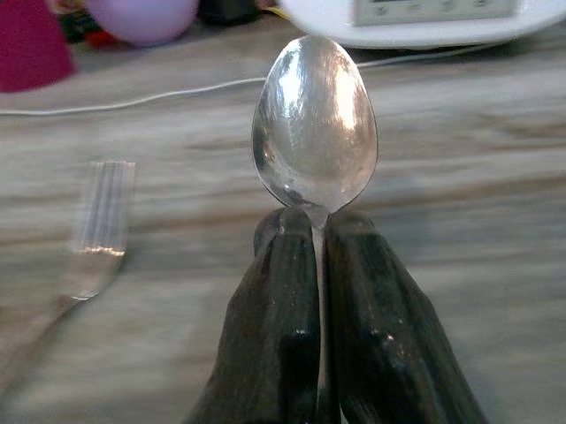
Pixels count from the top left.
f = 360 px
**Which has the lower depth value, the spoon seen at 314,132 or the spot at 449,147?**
The spoon seen at 314,132.

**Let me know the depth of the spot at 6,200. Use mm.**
204 mm.

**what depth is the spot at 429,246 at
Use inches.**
5.7 in.

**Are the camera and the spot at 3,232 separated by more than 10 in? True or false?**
False.

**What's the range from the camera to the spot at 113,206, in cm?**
18.8 cm.

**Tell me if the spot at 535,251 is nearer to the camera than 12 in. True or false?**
True.

